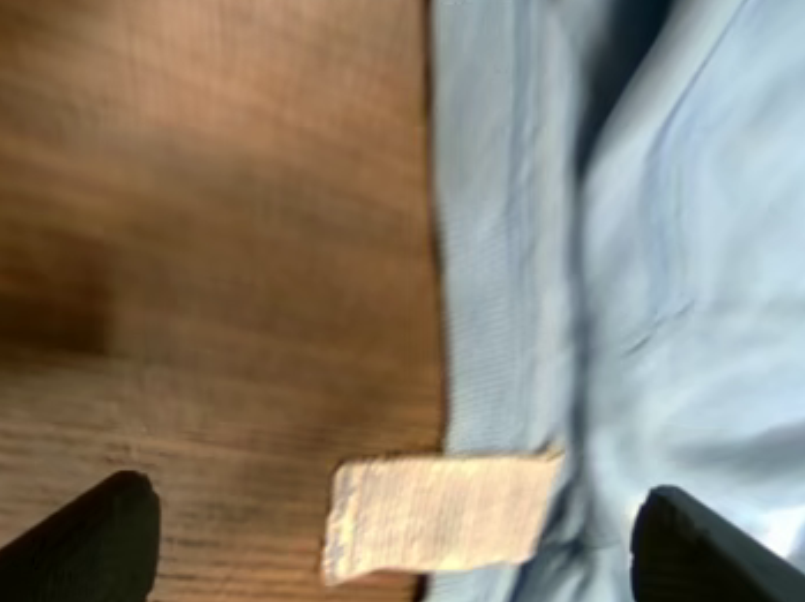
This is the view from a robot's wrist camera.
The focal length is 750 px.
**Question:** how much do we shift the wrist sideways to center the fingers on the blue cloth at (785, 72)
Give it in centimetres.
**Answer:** right by 7.4

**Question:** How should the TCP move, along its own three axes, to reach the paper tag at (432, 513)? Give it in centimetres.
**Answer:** right by 0.7, down by 4.0, forward by 3.9

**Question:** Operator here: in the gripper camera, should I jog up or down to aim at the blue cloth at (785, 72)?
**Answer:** up

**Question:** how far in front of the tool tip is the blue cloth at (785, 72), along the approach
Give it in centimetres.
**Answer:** 7.2

